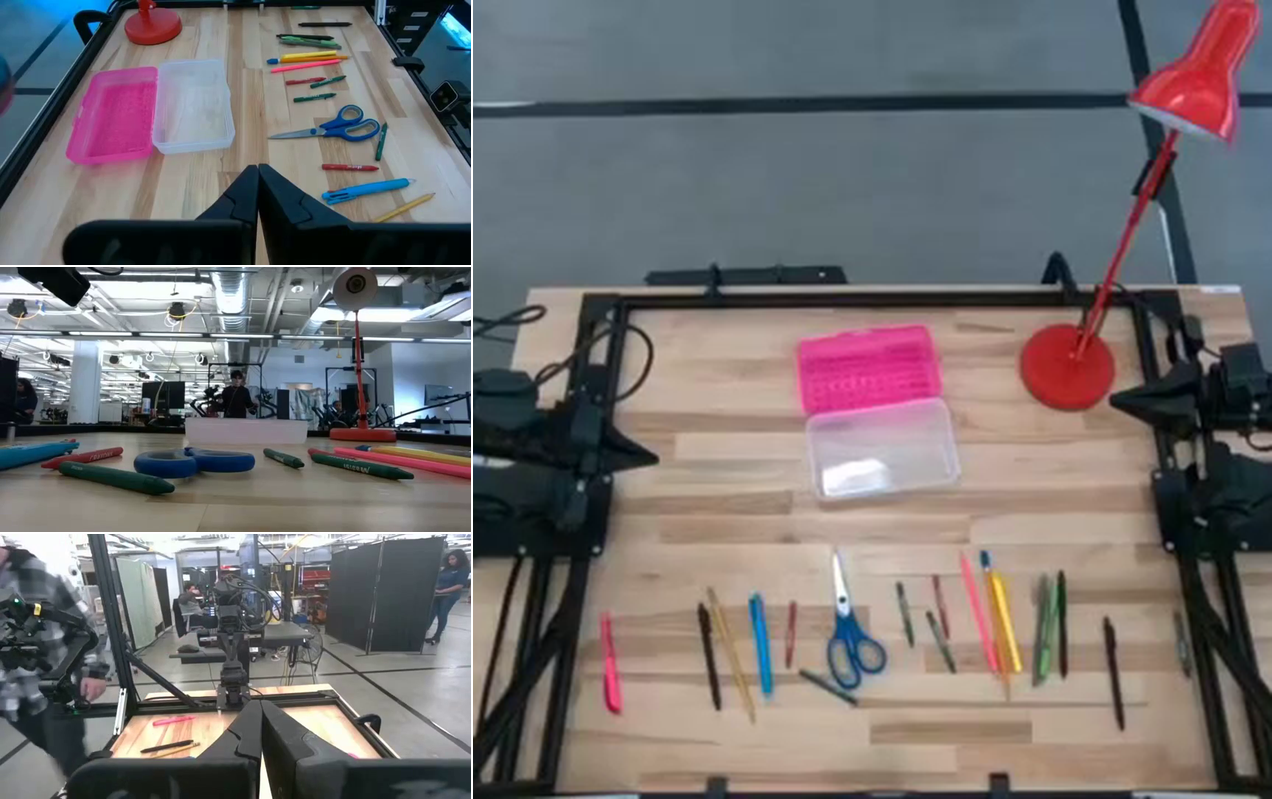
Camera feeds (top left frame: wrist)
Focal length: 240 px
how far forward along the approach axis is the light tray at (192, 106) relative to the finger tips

Something like 35.4 cm.

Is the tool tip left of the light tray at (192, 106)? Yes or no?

No.

